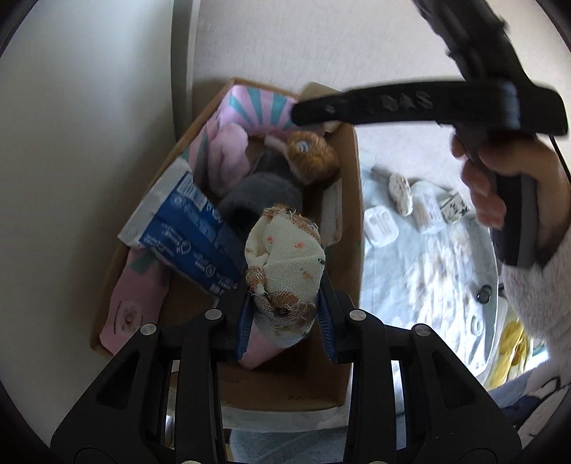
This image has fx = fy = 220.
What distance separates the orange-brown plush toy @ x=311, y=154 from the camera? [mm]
Measured from the camera, the orange-brown plush toy @ x=311, y=154 is 229 mm away.

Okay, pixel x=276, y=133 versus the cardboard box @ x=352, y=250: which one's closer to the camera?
Of pixel x=276, y=133 and the cardboard box @ x=352, y=250, the shallower in depth is the cardboard box @ x=352, y=250.

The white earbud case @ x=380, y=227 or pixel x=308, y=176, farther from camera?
Seen from the camera, of the white earbud case @ x=380, y=227 and pixel x=308, y=176 the further one is the white earbud case @ x=380, y=227.

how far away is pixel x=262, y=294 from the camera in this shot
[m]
Seen from the camera, pixel x=262, y=294 lies at a depth of 0.098 m.

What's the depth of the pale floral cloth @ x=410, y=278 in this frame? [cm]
Looking through the camera, the pale floral cloth @ x=410, y=278 is about 34.1 cm away.

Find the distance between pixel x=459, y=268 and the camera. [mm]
Pixel x=459, y=268 has a depth from the camera of 386 mm.

